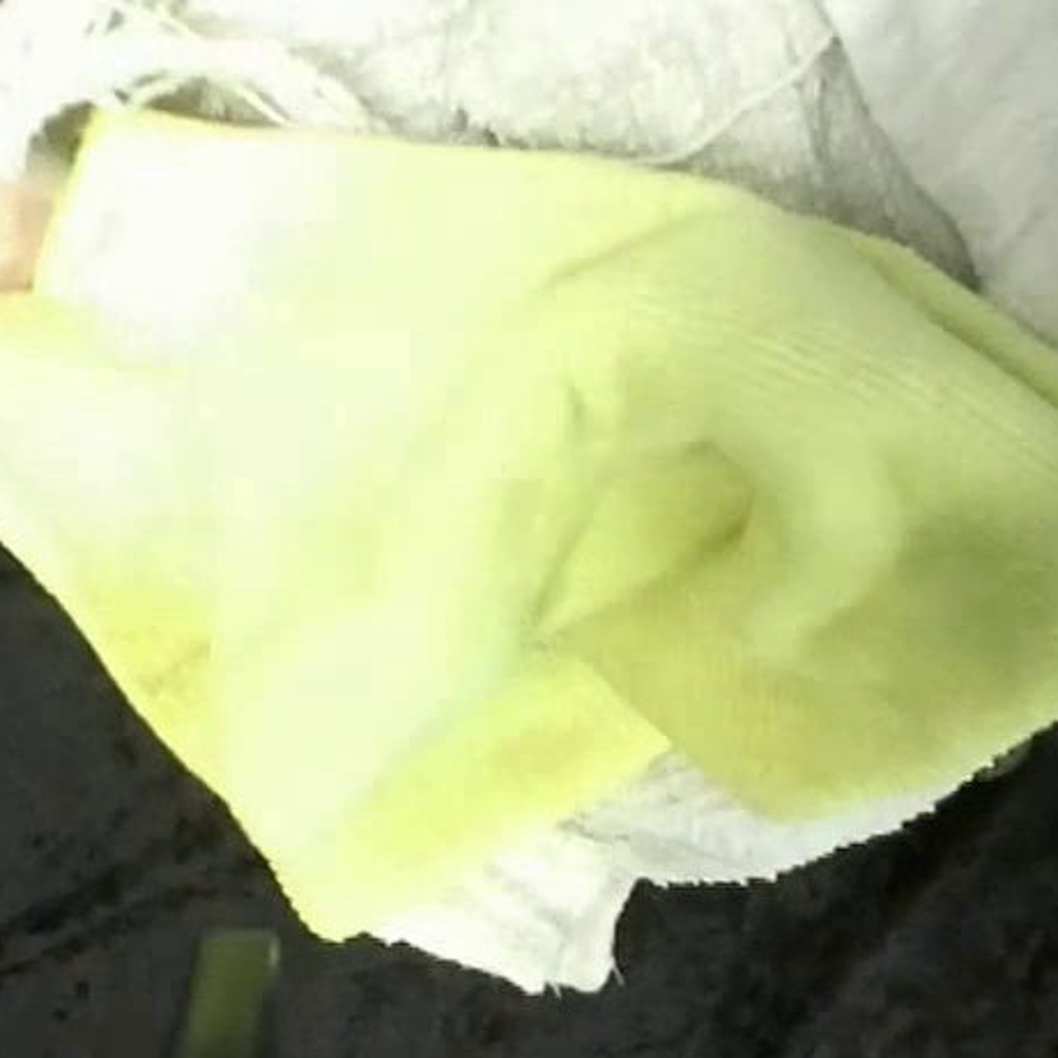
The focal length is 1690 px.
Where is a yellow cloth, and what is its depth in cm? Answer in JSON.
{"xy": [516, 470], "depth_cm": 22.2}
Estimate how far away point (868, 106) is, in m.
0.220
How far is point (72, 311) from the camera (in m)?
0.272
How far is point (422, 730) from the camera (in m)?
0.237
